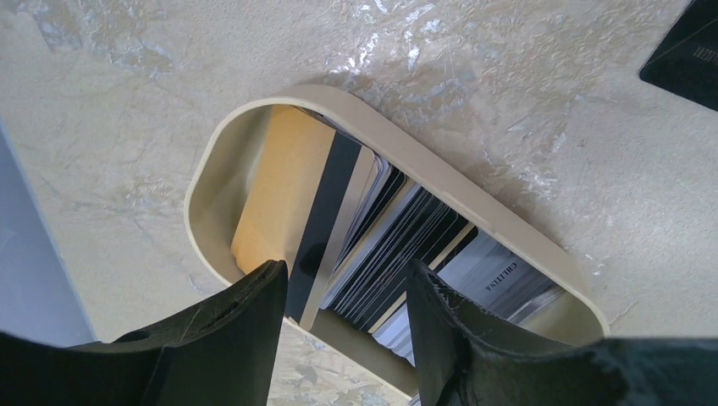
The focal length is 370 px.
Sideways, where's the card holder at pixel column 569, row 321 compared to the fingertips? The sideways correction needed to align the end effector with the card holder at pixel column 569, row 321 is 106 mm to the right.
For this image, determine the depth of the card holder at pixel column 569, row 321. The picture puts the card holder at pixel column 569, row 321 at a depth of 173 mm.
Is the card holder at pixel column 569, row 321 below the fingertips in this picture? Yes.
